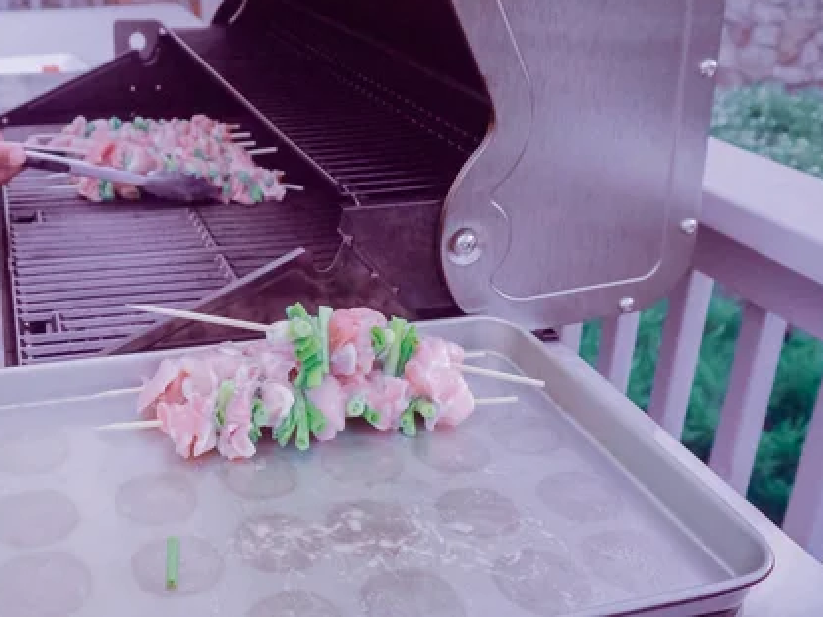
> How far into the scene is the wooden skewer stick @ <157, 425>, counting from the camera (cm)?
83.8
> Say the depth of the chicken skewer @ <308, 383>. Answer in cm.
84.4
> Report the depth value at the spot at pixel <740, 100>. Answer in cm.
113.5
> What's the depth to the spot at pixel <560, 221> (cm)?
95.0
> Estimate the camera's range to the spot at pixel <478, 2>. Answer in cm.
87.5
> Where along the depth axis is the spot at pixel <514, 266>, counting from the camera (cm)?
95.3
